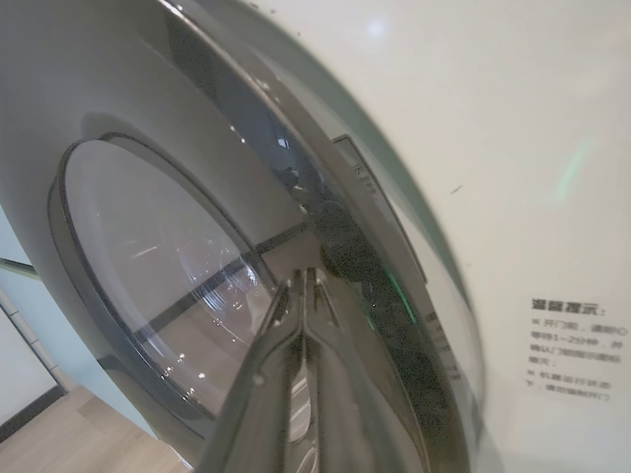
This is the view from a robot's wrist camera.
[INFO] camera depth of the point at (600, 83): 77mm
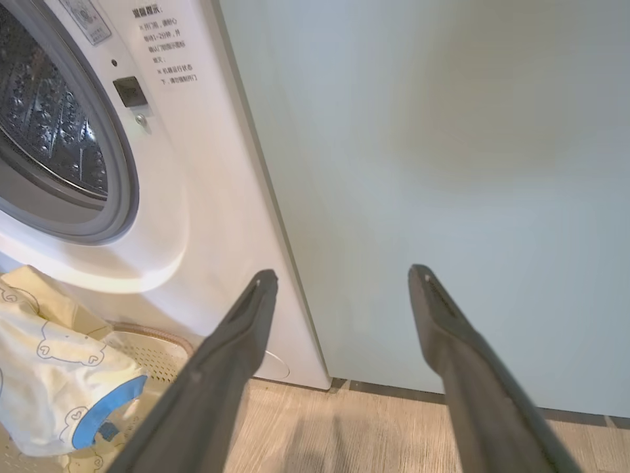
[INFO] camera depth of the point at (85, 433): 365mm
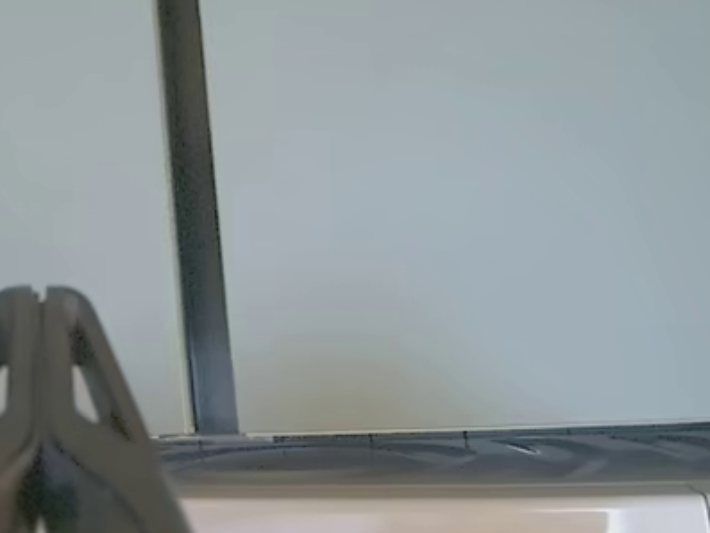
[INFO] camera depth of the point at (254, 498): 536mm
